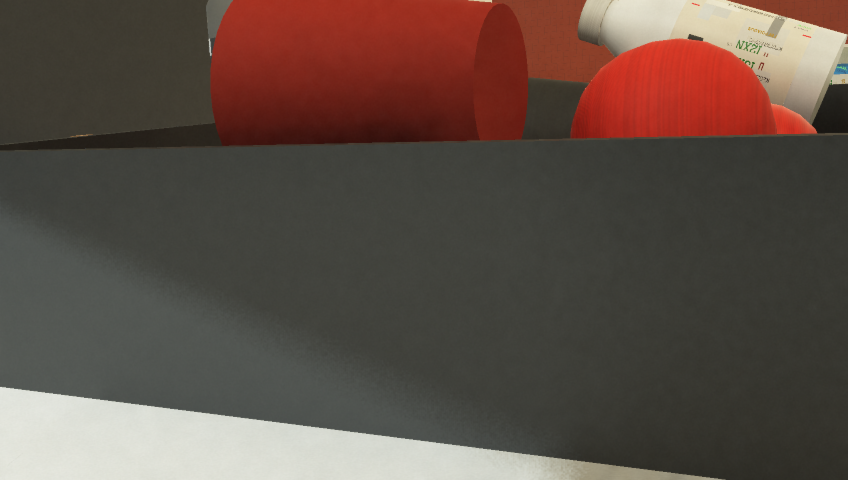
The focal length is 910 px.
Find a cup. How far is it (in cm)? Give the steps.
Pixel: (368, 72)
Endpoints: (210, 73), (527, 73)
Span in the image = 527 - 210 = 317 px
True span ≈ 11.4 cm
Depth = focal length · true span / span in the image = 910 · 11.4 / 317 = 32.7 cm
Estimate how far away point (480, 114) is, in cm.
30.0
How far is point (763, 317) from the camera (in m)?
0.19
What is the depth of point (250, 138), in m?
0.32
